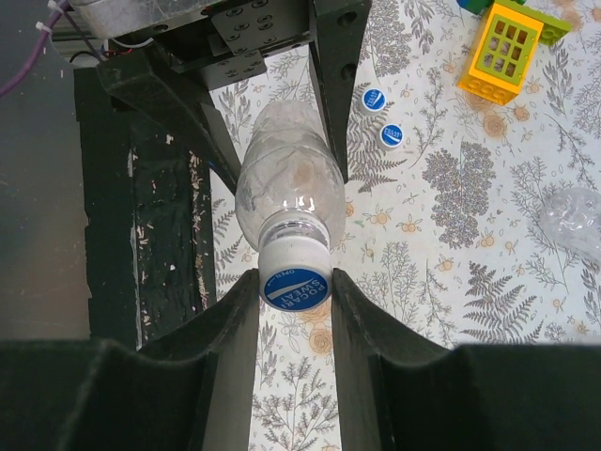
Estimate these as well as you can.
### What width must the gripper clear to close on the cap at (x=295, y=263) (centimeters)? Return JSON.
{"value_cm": 2.7}

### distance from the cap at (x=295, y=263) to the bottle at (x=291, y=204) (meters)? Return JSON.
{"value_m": 0.041}

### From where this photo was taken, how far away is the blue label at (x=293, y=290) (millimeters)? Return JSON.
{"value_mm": 141}

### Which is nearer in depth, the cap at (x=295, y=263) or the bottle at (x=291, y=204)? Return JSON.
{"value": "cap"}

